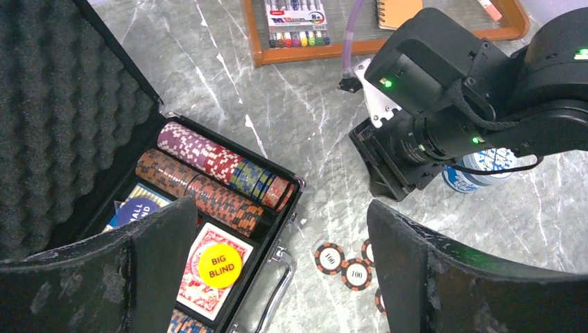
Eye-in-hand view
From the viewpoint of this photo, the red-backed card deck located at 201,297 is 33.4 cm away.
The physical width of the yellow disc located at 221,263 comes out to 4.8 cm.
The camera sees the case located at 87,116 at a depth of 30.7 cm.
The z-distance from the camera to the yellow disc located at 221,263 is 34.0 cm.
